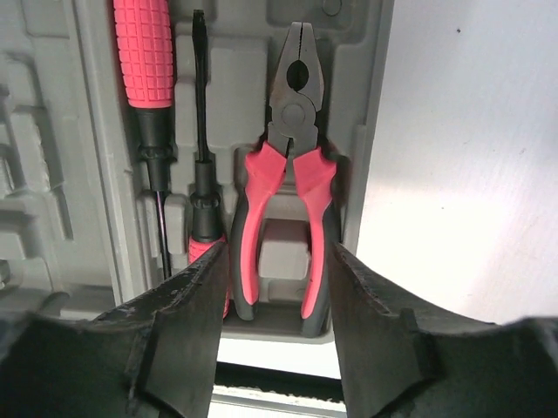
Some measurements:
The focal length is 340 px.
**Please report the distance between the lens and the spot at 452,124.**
17.4 cm

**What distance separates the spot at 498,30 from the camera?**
15.7 cm

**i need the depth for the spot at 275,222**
18.9 cm

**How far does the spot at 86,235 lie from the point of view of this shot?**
20.0 cm

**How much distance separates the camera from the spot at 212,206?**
17.5 cm

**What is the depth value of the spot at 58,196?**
18.7 cm

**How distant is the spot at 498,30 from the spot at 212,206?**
16.0 cm

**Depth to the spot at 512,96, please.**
16.8 cm

